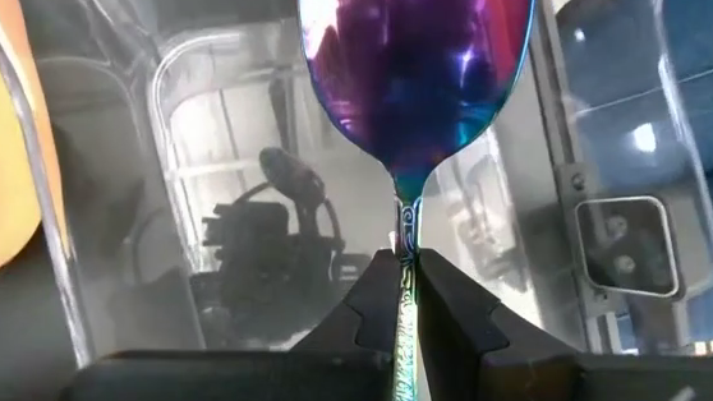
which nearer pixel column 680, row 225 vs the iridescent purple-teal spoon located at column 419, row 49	The iridescent purple-teal spoon located at column 419, row 49.
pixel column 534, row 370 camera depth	0.044 meters.
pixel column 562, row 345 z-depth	0.060 meters.
